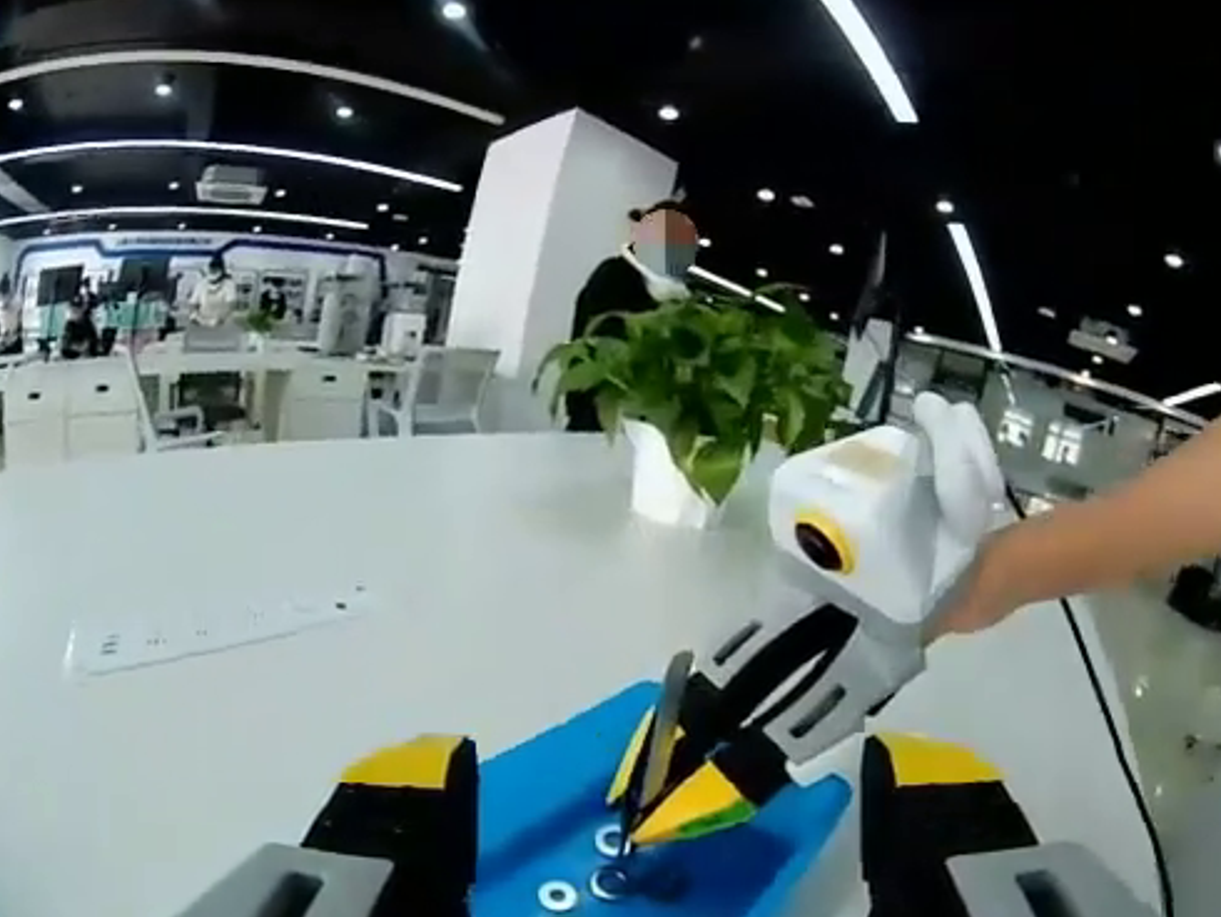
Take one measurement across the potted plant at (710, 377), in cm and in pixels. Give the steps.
True span ≈ 29.2 cm
Edge pixels: (628, 436), (805, 311)
Span in pixels = sqrt((805 - 628)^2 + (436 - 311)^2) = 217 px
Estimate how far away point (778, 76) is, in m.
2.18
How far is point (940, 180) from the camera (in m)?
2.79
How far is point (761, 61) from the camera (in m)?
2.08
